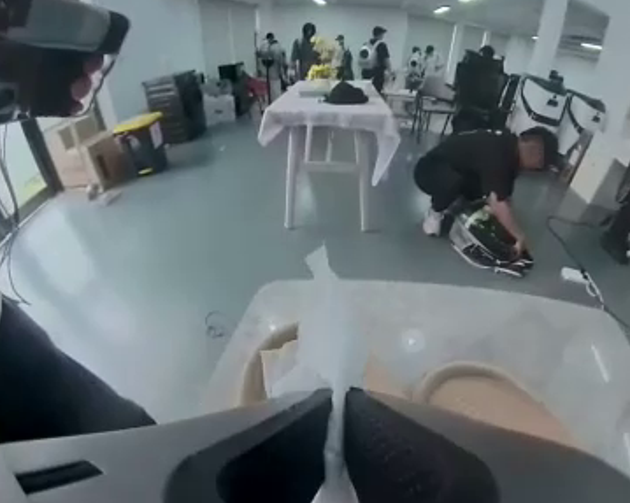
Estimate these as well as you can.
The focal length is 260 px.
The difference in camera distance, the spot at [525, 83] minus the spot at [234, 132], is -4 feet.
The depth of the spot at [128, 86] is 9 feet.
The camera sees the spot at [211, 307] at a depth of 4 feet.
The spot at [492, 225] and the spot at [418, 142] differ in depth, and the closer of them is the spot at [492, 225].
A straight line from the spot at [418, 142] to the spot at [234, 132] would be 8 feet long.
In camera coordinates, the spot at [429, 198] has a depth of 6 feet.
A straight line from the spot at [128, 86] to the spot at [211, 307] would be 11 feet long.
